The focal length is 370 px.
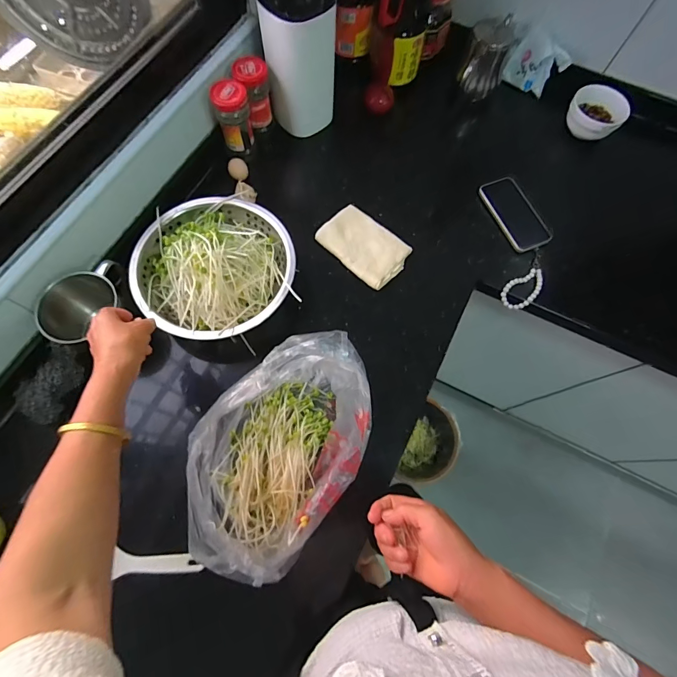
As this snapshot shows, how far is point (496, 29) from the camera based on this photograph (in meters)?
0.758

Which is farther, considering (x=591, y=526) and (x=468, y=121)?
(x=591, y=526)

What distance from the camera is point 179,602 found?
20.87 inches

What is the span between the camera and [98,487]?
1.032ft

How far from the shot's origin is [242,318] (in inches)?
24.19

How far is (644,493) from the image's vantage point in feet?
4.372

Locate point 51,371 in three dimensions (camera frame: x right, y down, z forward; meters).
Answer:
(-0.441, 0.051, 0.567)

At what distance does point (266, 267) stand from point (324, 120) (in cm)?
39.7

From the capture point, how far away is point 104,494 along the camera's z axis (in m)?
0.318

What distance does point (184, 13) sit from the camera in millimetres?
628

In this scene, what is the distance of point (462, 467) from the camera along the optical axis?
143.5 centimetres

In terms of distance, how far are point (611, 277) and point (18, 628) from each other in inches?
54.90

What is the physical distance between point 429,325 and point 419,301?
2.01 inches

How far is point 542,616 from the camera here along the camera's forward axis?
1.128 feet

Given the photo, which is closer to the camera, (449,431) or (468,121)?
(468,121)

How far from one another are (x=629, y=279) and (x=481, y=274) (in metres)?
0.662

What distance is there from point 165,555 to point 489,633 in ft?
1.488

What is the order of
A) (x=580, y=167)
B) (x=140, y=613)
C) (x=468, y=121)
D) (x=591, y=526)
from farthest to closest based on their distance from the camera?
(x=591, y=526) > (x=580, y=167) > (x=468, y=121) > (x=140, y=613)

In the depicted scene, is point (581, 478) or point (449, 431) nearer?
point (449, 431)

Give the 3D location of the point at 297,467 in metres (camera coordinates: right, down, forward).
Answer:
(-0.061, 0.192, 0.548)

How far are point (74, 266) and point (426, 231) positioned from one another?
2.064 ft

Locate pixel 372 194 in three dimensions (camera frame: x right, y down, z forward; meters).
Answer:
(0.070, -0.301, 0.771)

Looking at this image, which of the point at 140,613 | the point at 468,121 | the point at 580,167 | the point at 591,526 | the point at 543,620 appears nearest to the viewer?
the point at 543,620
